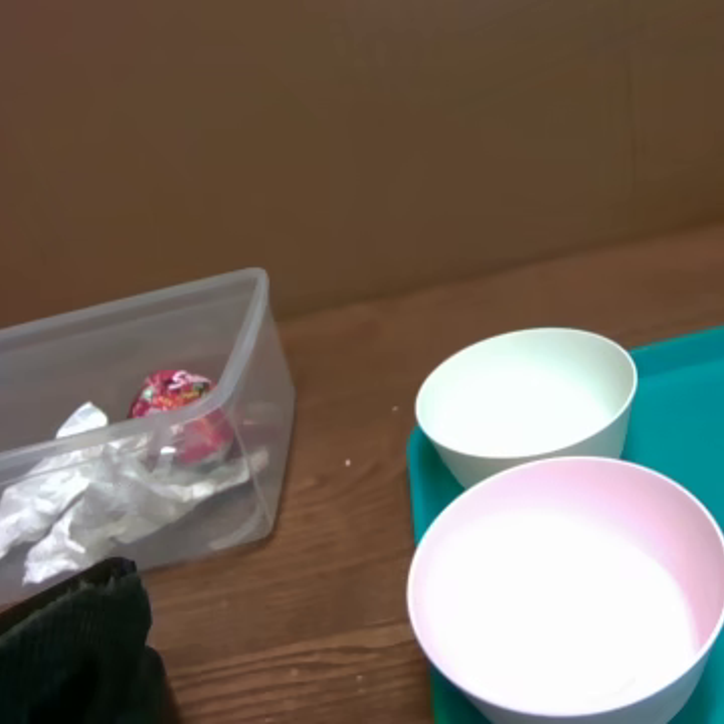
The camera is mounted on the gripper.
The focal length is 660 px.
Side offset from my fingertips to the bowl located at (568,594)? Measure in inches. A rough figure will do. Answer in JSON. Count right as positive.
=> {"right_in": 2}
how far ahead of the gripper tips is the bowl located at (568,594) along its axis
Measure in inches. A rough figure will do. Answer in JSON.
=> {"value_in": 5}
